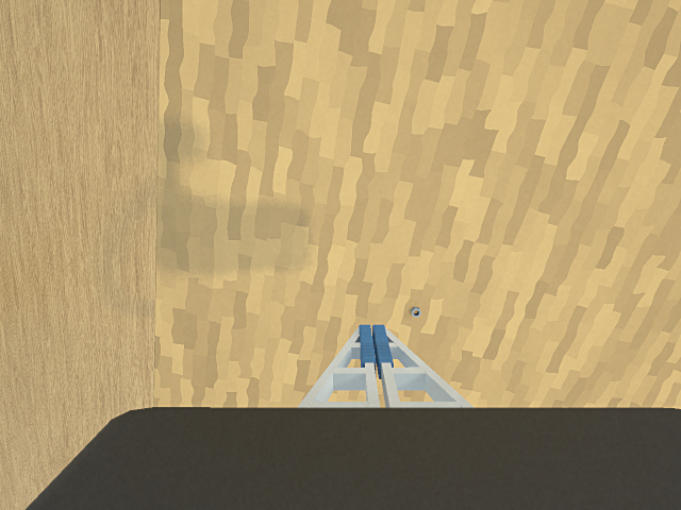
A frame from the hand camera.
Operator: How far does the nut at (415, 315) lie from the point of view of this shot? (in m)
Robot: 0.317 meters
Operator: How far does pixel (602, 103) lie from the point of view of this shot? (in m)
Robot: 0.262 meters
Operator: How far does pixel (166, 119) lie from the point of view of this shot? (in m)
Robot: 0.265 meters
Operator: How far does pixel (128, 306) lie from the point of view of this shot? (in m)
Robot: 1.262 meters
Operator: How far does pixel (22, 262) lie from the point of view of this shot? (in m)
Robot: 1.206 meters
